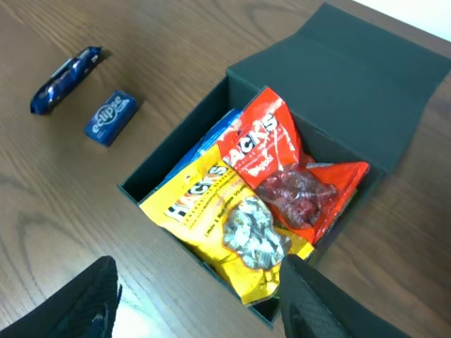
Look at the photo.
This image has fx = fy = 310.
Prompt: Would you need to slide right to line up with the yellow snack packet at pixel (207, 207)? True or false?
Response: true

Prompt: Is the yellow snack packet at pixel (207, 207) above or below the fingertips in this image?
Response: above

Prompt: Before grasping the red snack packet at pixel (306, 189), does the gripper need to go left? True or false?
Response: false

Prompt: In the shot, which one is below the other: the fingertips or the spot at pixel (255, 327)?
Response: the spot at pixel (255, 327)

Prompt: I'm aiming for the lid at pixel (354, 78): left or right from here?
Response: right

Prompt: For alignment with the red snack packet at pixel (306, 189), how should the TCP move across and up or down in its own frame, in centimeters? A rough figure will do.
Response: right: 11 cm and down: 8 cm

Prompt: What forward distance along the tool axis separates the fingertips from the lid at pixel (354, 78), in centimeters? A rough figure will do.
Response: 36 cm

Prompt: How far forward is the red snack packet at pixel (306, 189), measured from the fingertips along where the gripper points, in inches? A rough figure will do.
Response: 8 in

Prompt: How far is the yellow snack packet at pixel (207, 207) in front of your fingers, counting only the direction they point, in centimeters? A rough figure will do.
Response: 18 cm

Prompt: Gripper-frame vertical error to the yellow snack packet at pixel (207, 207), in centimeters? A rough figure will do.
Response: down: 9 cm

